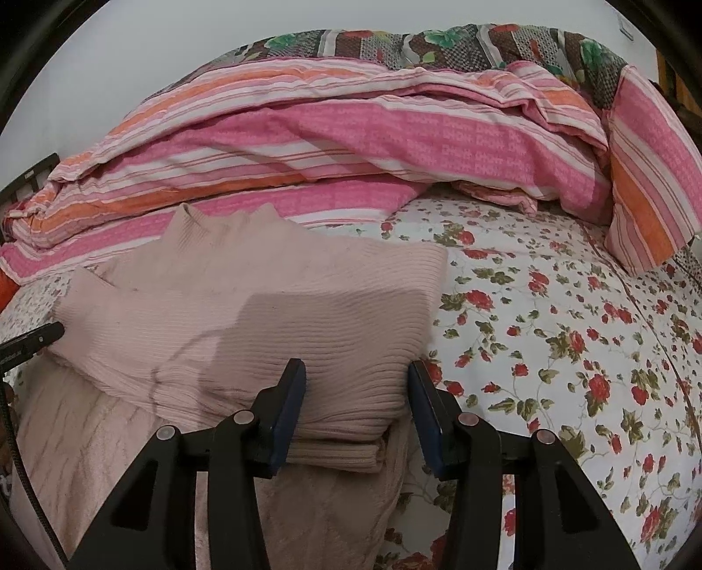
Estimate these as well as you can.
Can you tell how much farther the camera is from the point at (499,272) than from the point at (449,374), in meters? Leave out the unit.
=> 0.066
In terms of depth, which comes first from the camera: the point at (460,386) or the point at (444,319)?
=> point at (460,386)
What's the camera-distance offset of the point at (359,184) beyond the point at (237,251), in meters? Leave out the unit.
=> 0.074
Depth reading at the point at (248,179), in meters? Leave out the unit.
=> 0.307
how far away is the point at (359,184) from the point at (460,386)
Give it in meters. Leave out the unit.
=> 0.258
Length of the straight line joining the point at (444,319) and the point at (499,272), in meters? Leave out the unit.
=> 0.077
